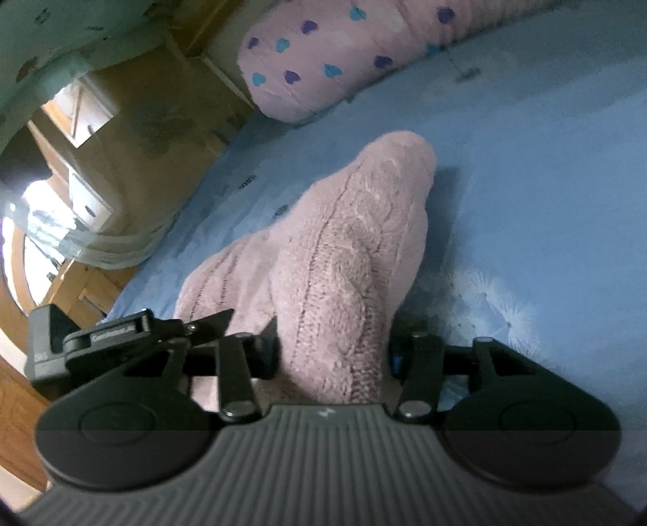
camera distance: the spot at (x=267, y=346) less than the sheet at (x=526, y=182)? Yep.
Say the depth of the spot at (x=281, y=293). [millimeters] 115
How much distance separates the camera from the spot at (x=576, y=174)? [millimeters] 146
What's the camera's distance to the pink sock at (x=344, y=251)? [millimeters] 118
